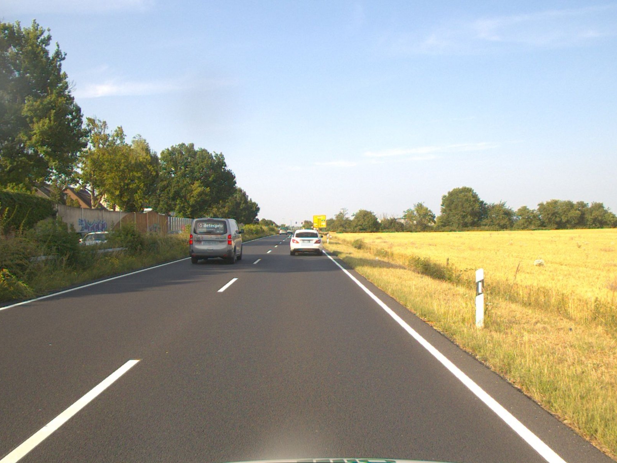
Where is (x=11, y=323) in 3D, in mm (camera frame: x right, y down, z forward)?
(-4685, 1389, 9856)

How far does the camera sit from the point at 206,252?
2488 centimetres

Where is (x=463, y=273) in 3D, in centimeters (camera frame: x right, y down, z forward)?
(662, 171, 2654)

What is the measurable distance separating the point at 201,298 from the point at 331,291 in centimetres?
314

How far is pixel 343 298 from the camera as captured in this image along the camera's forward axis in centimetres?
1371

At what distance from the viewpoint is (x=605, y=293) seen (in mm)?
15681

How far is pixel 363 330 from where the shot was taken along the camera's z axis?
372 inches

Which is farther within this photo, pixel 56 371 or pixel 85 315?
pixel 85 315

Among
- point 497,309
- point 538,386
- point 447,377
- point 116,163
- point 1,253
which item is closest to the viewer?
point 538,386

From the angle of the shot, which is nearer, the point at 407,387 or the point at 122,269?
the point at 407,387

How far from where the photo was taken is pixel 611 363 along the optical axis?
24.6 feet

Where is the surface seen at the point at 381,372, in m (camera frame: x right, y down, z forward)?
(0.77, 1.43, 6.63)

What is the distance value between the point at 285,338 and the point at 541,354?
11.0ft

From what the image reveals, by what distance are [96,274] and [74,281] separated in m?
1.63

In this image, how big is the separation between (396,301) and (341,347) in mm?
5145

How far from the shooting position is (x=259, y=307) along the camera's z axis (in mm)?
12154

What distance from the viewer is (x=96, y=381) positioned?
621 centimetres

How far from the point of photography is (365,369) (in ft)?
22.2

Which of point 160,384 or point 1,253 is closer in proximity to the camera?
point 160,384

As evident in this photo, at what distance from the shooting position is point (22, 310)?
11437 millimetres

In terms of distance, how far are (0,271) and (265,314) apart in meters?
6.44

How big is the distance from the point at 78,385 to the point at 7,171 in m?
48.8

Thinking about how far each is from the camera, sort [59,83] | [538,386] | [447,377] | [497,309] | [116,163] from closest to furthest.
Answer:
[538,386] < [447,377] < [497,309] < [59,83] < [116,163]
